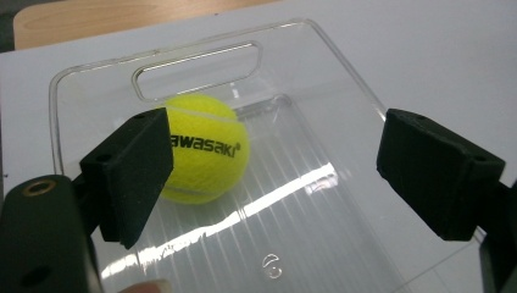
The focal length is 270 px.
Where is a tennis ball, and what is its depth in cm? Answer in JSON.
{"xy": [209, 133], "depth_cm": 13.7}
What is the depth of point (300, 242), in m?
0.177
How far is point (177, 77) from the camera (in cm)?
23.5
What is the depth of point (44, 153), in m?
0.191
